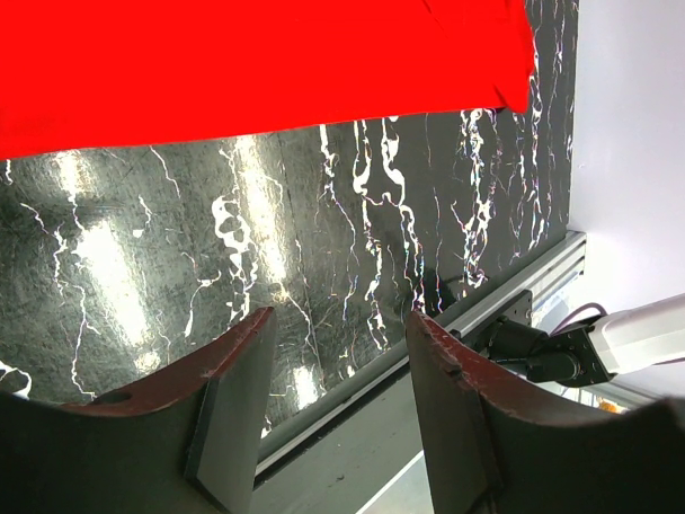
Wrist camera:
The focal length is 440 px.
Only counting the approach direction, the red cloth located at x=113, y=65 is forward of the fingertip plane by 15 cm.
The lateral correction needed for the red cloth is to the left.
